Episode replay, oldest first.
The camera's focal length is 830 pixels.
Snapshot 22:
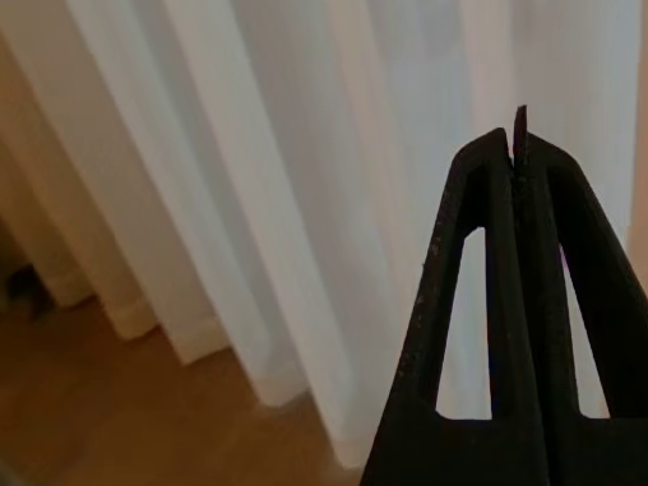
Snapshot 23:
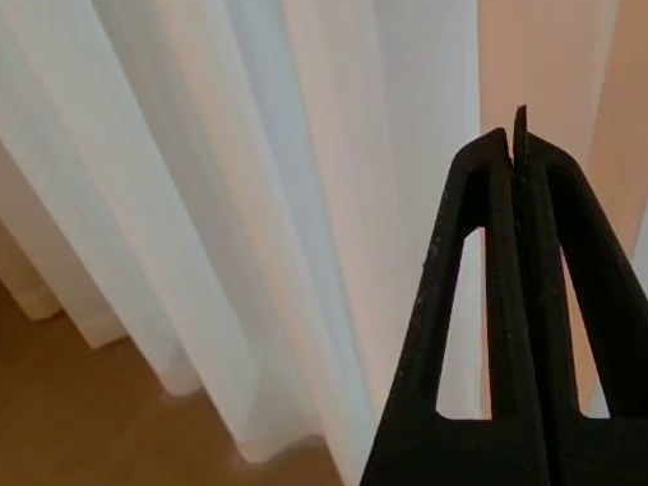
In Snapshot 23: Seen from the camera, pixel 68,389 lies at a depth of 4.7 feet.
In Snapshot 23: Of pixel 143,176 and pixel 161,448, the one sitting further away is pixel 161,448.
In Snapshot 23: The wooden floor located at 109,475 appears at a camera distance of 4.4 feet.
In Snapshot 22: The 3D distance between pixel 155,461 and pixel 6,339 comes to 1.4 feet.
